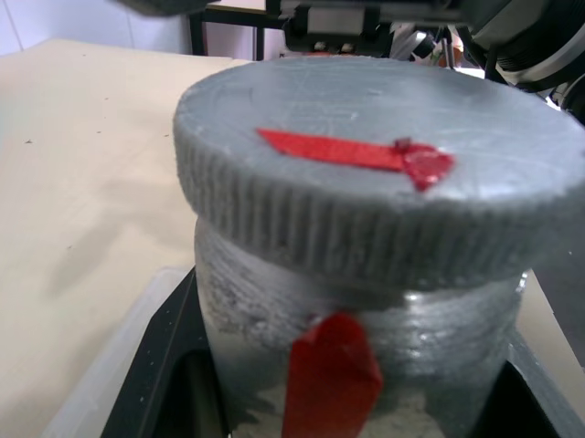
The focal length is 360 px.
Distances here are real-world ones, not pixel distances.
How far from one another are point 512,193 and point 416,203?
0.044 ft

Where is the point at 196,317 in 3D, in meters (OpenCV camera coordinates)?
(-0.018, 0.018, 0.068)

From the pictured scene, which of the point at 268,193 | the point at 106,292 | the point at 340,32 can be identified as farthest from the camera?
the point at 106,292

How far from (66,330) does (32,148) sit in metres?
0.237

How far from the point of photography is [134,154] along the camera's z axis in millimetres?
354

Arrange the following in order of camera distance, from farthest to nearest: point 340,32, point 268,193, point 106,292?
point 106,292 → point 340,32 → point 268,193

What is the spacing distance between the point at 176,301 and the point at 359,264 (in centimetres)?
3.9

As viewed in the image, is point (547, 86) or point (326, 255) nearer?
point (326, 255)

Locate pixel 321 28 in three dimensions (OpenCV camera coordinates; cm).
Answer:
(1.1, -7.5, 13.9)

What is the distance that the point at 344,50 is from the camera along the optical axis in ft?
0.467

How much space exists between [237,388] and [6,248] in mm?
254

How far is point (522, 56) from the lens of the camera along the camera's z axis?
0.238 meters

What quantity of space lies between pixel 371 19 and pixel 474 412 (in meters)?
0.129

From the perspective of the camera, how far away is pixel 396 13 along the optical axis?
0.425ft

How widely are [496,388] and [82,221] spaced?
28.6 centimetres

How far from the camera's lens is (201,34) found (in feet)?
3.421

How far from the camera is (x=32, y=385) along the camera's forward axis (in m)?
0.171

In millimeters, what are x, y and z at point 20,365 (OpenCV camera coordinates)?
(-137, 73, 179)

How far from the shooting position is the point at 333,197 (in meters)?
0.048

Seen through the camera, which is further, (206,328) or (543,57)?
(543,57)

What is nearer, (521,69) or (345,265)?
(345,265)

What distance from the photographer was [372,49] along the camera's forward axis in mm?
140

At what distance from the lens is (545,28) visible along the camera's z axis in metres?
0.222
